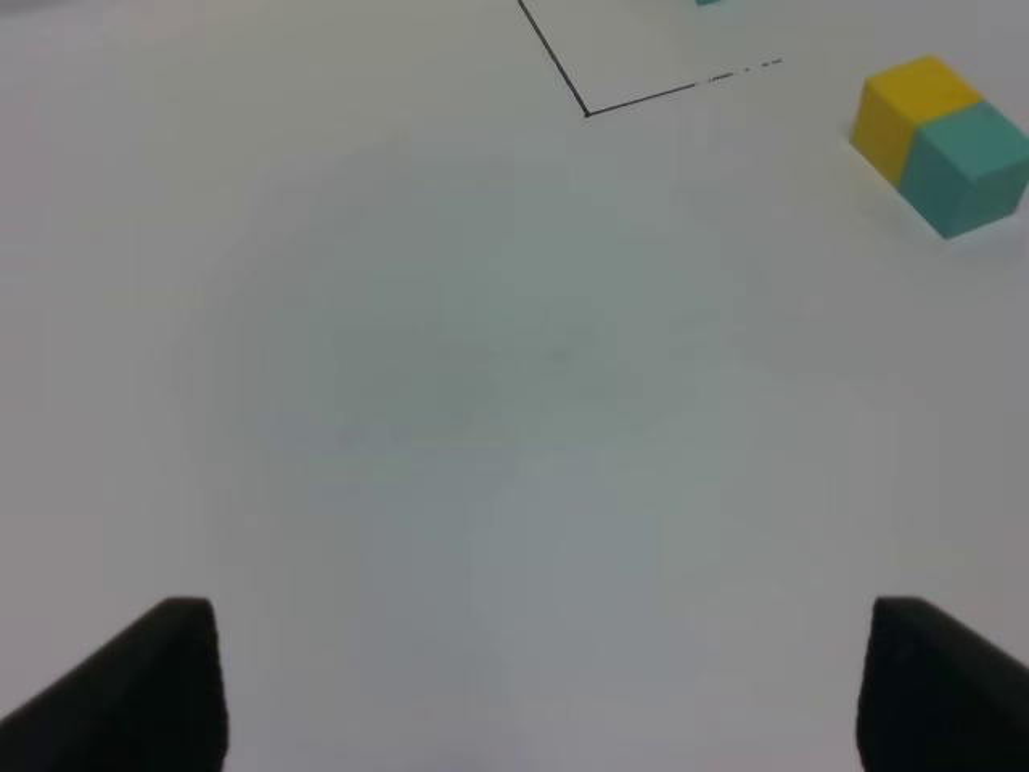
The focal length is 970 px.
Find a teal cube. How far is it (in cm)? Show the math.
Pixel: (967, 172)
Edges: (945, 117), (986, 222)
Apparent size = √((986 − 945)² + (222 − 117)²) = 113 px
Real size ≈ 5.1 cm
Distance = focal length × real size ÷ apparent size = 970 × 5.1 ÷ 113 = 43.8 cm
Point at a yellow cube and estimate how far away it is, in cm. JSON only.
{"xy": [917, 92], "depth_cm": 45.4}
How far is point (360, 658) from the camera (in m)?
0.34
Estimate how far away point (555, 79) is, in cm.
52.1
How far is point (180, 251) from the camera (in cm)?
45.6
